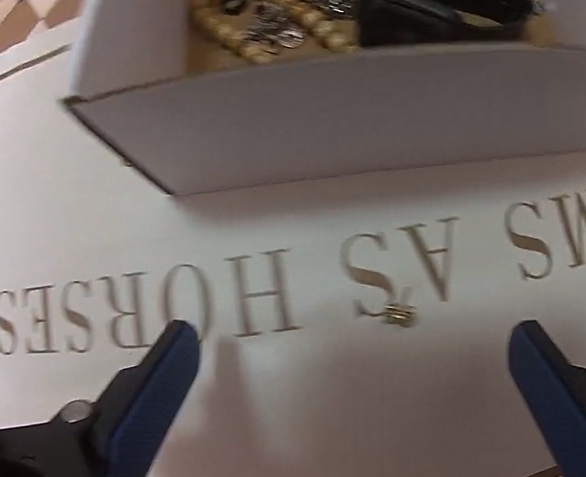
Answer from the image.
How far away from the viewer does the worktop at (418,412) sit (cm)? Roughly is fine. approximately 13cm
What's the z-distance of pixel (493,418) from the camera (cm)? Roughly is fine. approximately 12cm
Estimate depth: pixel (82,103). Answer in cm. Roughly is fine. approximately 9cm
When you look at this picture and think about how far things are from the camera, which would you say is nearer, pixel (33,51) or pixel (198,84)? pixel (198,84)
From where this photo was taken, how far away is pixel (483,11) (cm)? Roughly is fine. approximately 15cm
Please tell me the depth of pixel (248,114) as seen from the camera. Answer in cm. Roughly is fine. approximately 10cm
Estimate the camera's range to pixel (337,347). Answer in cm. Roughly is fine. approximately 14cm
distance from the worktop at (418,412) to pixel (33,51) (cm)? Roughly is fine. approximately 26cm
